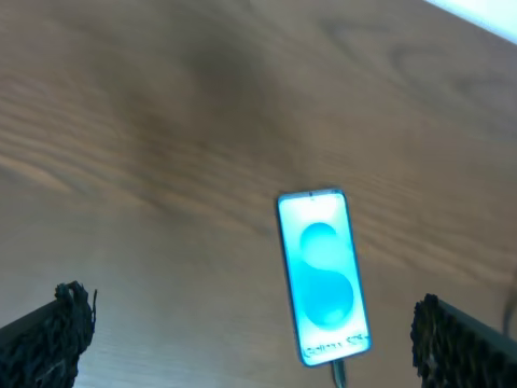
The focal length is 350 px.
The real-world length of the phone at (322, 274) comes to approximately 0.16 m.
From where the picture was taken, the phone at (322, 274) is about 0.33 m away.
